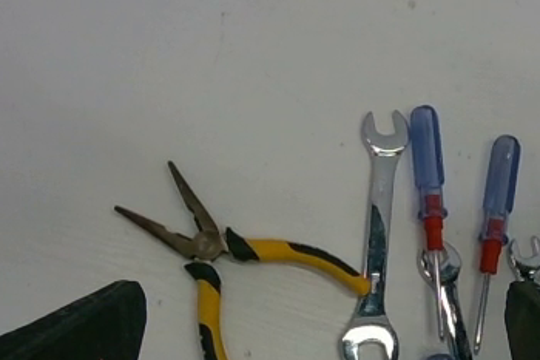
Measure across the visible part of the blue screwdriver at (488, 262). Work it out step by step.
True size ≈ 15.9 cm
Endpoints: (475, 353), (508, 134)
Apparent size = √((508 - 475)² + (353 - 134)²) = 221 px
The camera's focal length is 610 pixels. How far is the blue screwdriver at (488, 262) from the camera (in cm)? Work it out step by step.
Depth = focal length × true size / apparent size = 610 × 15.9 / 221 = 43.9 cm
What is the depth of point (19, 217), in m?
0.353
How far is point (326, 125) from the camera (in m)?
0.413
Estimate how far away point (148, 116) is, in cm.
38.5
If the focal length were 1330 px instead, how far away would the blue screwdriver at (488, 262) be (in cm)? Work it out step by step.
Depth = focal length × true size / apparent size = 1330 × 15.9 / 221 = 95.7 cm
